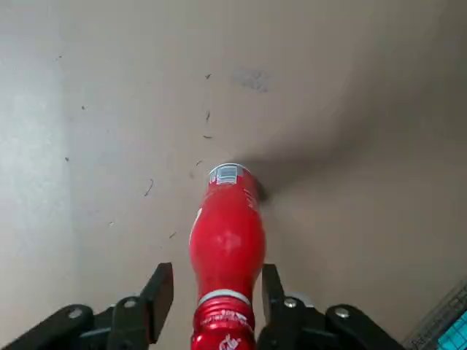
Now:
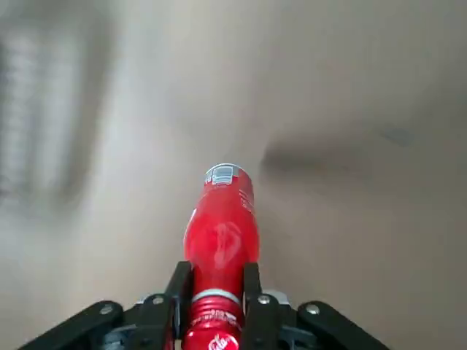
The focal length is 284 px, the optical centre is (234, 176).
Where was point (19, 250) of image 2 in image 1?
out of view
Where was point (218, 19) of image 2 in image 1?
out of view
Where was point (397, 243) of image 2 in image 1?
[299, 215]
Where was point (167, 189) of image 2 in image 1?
[5, 212]
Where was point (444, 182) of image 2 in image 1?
[331, 128]
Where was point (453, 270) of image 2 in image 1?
[375, 232]
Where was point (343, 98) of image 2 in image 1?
[168, 48]
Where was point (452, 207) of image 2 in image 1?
[351, 157]
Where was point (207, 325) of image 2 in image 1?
moved
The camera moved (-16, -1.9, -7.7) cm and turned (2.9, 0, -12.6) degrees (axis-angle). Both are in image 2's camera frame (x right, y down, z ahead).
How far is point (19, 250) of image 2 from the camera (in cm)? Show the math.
In image 1: out of view, so can't triangulate
Depth ≈ 42.2 cm
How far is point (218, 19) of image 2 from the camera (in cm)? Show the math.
In image 1: out of view, so can't triangulate
Depth ≈ 31.4 cm
